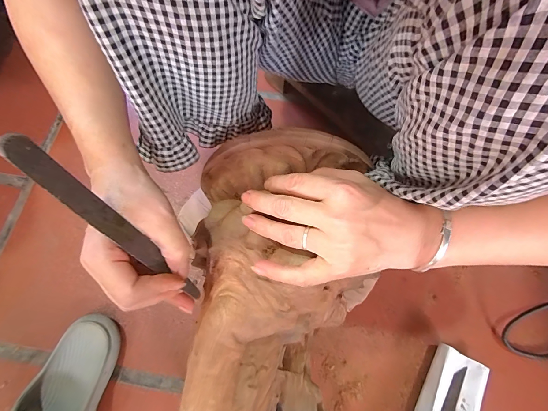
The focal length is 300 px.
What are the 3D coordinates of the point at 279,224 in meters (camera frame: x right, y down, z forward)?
(0.005, 0.015, 0.236)

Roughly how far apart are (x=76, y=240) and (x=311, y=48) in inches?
17.91

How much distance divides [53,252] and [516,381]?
2.370 ft

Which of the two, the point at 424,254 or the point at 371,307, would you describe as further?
the point at 371,307

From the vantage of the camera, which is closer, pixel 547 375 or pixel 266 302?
pixel 266 302

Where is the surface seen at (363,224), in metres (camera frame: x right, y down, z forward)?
(0.066, 0.014, 0.217)

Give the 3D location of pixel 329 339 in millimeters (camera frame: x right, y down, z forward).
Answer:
(81, 197, 437)

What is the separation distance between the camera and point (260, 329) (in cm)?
26.3

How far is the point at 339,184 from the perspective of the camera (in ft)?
0.723

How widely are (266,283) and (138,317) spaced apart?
0.298 meters

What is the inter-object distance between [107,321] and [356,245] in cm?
38.7

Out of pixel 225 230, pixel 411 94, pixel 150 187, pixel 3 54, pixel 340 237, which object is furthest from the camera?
pixel 3 54

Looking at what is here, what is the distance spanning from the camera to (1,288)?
457mm

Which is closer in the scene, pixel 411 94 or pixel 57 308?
pixel 411 94

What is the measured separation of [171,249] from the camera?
0.761ft

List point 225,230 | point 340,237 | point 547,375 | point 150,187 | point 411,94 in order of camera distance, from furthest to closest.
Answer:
point 547,375 > point 225,230 > point 150,187 > point 340,237 > point 411,94

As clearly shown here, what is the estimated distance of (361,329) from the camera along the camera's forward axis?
1.445ft

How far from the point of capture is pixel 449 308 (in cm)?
44.9

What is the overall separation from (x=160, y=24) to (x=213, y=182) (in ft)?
0.556

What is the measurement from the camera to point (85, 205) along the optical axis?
204mm

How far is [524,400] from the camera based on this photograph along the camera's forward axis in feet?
1.359

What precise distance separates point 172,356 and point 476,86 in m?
0.465

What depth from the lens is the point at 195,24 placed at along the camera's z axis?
0.687 ft
